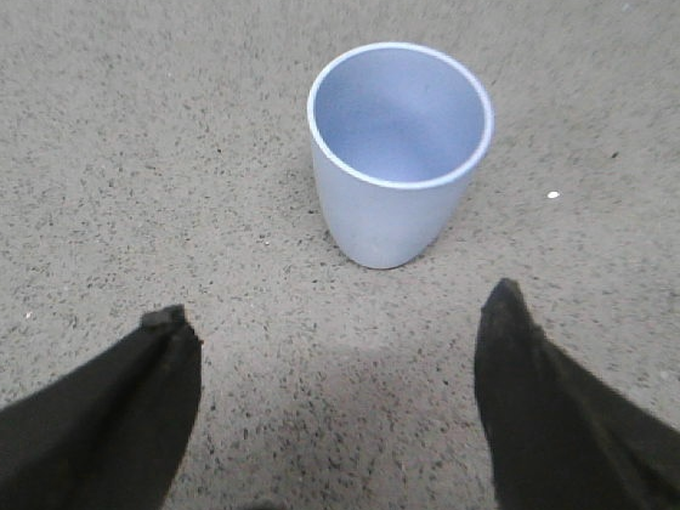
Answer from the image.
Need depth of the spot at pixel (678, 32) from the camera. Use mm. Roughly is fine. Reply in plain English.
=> Close to 420 millimeters.
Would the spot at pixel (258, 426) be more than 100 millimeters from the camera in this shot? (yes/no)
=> Yes.
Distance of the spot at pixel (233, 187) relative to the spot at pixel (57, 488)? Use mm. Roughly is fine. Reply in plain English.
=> Estimated: 289 millimeters.
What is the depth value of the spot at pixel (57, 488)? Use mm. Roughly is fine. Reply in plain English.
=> The depth is 71 millimeters.
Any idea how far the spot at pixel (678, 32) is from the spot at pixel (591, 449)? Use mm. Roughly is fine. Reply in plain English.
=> Looks like 443 millimeters.
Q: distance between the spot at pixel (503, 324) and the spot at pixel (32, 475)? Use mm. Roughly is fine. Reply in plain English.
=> Roughly 76 millimeters.
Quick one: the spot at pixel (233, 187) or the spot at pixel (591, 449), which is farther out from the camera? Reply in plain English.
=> The spot at pixel (233, 187) is farther.
